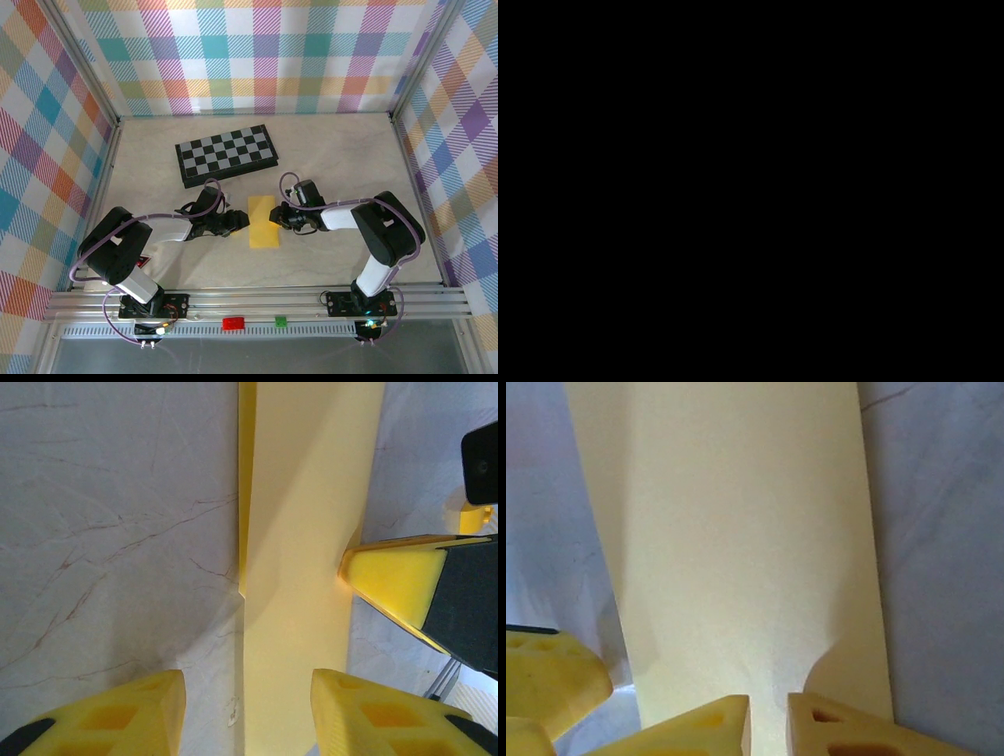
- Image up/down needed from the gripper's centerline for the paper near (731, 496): Up.
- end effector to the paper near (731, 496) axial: 0.02 metres.
